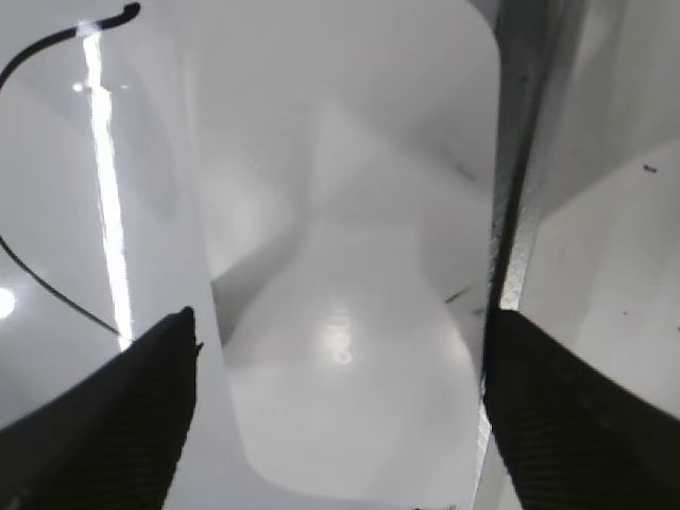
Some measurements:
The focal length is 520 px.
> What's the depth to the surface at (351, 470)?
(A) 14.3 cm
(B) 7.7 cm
A
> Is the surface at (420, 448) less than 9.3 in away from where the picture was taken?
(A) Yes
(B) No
A
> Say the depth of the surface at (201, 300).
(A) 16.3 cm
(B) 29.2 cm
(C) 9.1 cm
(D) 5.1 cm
A
